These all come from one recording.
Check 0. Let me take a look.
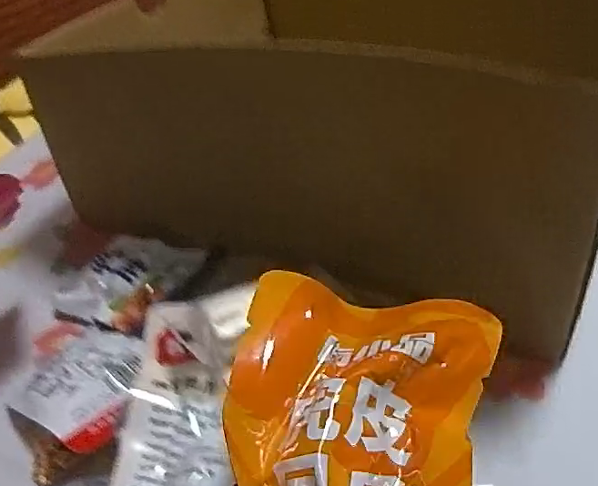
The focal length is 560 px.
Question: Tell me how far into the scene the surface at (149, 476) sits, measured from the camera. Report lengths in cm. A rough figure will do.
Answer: 17 cm, roughly.

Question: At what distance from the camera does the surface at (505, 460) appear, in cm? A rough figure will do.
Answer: Estimated at 18 cm.

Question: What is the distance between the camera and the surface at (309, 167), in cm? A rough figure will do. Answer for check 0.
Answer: Around 22 cm.

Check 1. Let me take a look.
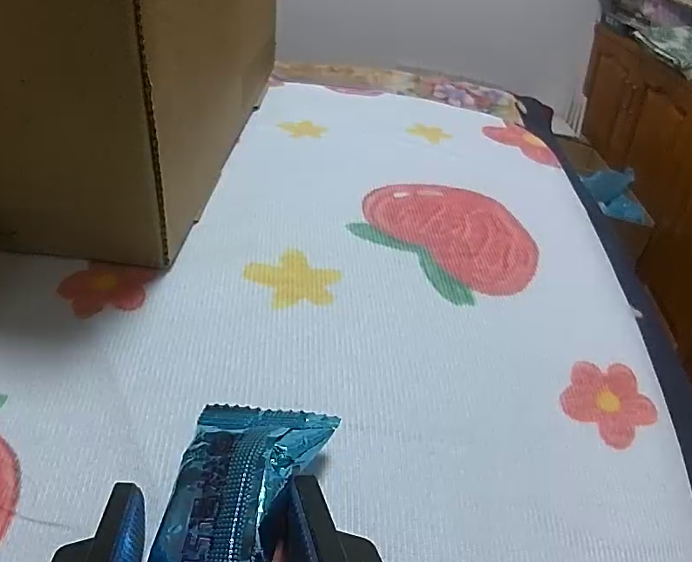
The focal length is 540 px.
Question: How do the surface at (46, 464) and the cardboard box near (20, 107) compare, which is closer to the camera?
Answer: The surface at (46, 464).

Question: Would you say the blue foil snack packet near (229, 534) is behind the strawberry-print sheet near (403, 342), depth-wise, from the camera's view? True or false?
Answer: False

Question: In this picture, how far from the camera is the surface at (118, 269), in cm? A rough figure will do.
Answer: Close to 18 cm.

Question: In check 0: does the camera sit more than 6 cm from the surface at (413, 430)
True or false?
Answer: True

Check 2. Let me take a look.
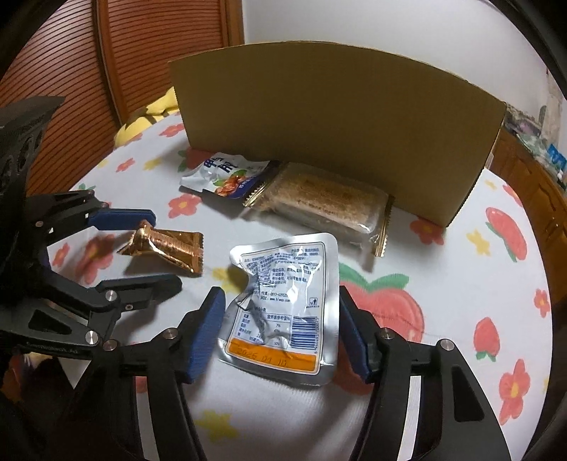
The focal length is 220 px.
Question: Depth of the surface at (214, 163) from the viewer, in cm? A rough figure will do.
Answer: That's 19 cm.

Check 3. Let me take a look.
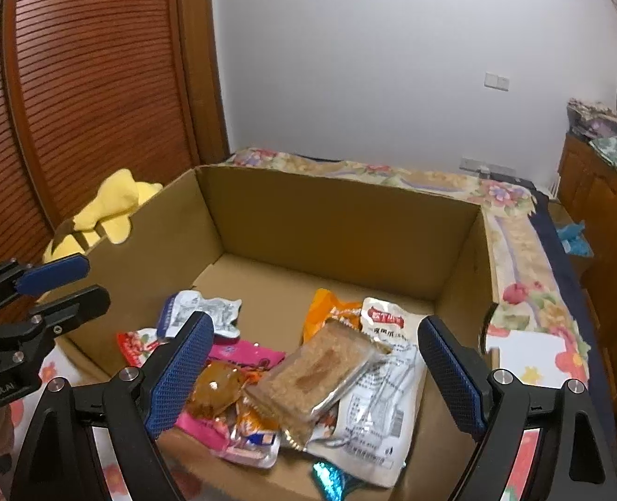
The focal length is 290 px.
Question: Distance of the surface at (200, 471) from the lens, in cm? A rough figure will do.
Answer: Maybe 14 cm.

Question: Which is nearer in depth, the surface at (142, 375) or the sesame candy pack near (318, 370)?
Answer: The surface at (142, 375) is the nearer one.

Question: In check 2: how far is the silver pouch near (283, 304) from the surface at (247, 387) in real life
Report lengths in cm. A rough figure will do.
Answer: approx 5 cm

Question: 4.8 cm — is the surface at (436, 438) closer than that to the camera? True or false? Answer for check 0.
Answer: False

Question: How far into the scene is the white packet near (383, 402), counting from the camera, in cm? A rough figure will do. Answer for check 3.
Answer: Its depth is about 19 cm.

